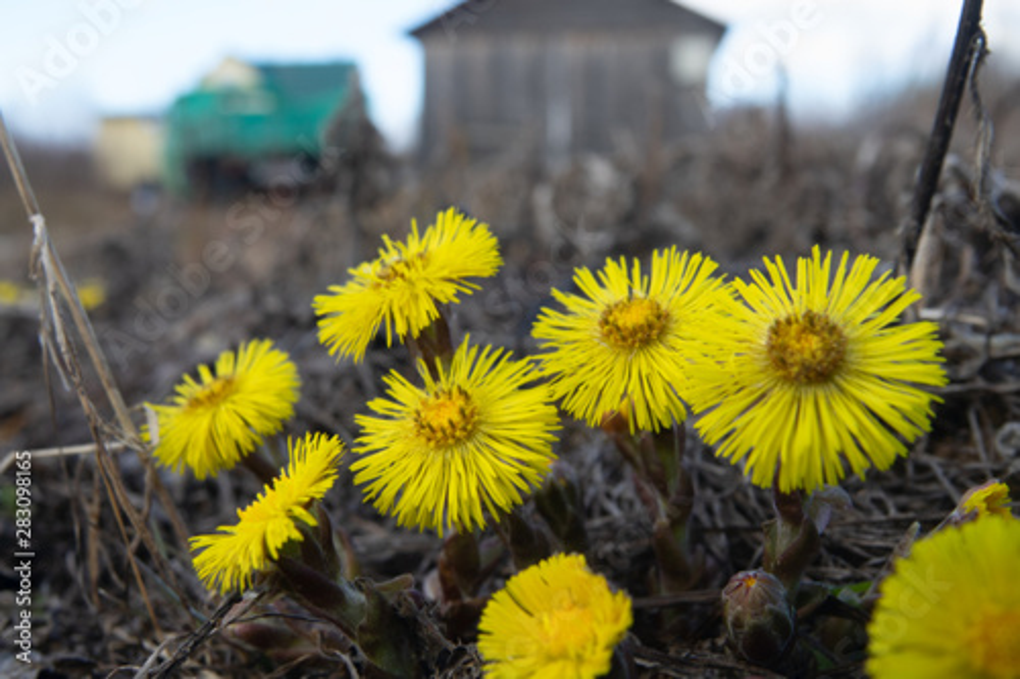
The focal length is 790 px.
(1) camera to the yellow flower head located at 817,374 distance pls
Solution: The depth is 9.2 centimetres.
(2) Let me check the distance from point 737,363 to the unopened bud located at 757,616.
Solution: I get 3.0 centimetres.
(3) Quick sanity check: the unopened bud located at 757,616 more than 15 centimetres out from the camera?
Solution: No.
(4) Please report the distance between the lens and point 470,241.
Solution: 11.1 centimetres.
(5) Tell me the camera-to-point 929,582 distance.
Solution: Roughly 7.6 centimetres from the viewpoint.
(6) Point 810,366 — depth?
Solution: Around 9.2 centimetres.
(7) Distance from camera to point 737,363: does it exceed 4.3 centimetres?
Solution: Yes.
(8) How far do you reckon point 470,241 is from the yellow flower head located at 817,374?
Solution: I get 4.9 centimetres.
